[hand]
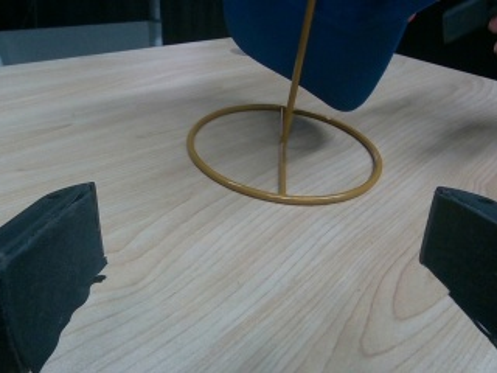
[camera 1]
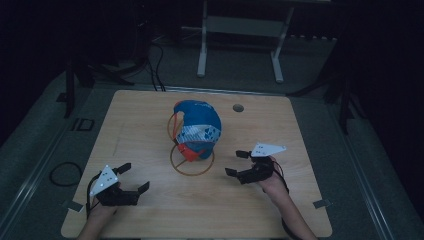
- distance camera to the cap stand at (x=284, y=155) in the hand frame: 27 cm
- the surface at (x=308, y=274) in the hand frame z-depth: 18 cm
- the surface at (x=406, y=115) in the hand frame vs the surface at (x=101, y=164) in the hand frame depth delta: 13 cm
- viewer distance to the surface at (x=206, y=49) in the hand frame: 54 cm
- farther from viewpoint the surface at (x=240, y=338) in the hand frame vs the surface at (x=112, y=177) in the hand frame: the surface at (x=112, y=177) in the hand frame
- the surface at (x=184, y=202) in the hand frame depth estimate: 21 cm
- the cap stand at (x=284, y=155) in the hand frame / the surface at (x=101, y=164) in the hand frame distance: 14 cm
